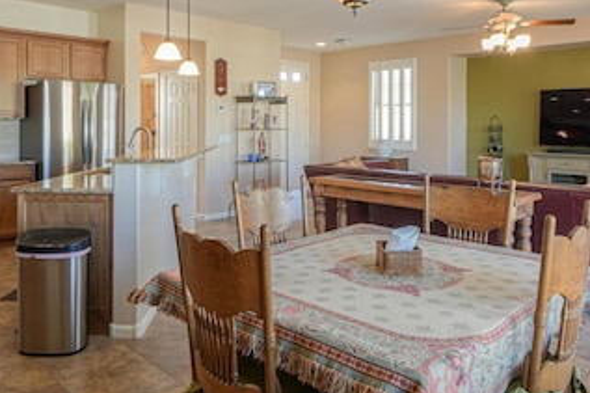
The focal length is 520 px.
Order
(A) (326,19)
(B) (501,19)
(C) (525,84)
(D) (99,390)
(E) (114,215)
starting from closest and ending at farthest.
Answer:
(D) (99,390), (E) (114,215), (B) (501,19), (A) (326,19), (C) (525,84)

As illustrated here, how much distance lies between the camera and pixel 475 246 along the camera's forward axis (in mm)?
2432

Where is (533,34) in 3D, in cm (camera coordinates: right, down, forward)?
(328, -227, 721)

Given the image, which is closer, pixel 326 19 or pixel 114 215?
pixel 114 215

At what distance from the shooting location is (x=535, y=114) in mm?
8132

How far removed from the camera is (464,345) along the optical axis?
145 centimetres

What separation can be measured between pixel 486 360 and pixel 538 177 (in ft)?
23.0

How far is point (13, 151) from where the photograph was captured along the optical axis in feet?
19.0

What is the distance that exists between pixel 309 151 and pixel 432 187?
7.30 meters

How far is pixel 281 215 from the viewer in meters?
2.63

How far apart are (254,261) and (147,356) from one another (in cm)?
205

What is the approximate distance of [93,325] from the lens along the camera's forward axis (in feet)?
11.3

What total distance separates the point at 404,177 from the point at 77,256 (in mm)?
2847

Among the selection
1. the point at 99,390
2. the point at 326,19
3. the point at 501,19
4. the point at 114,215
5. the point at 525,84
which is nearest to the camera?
the point at 99,390

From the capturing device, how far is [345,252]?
91.5 inches

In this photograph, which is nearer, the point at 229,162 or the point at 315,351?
the point at 315,351

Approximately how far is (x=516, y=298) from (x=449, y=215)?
0.97 meters

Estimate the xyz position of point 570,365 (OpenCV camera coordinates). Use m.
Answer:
(0.89, 0.54, 1.86)

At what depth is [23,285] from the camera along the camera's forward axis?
3.03 m

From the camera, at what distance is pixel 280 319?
63.2 inches

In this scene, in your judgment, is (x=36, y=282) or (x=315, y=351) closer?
(x=315, y=351)

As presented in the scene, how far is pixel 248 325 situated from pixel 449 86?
7.50m

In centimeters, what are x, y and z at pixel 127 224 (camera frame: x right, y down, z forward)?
(-107, 16, 332)
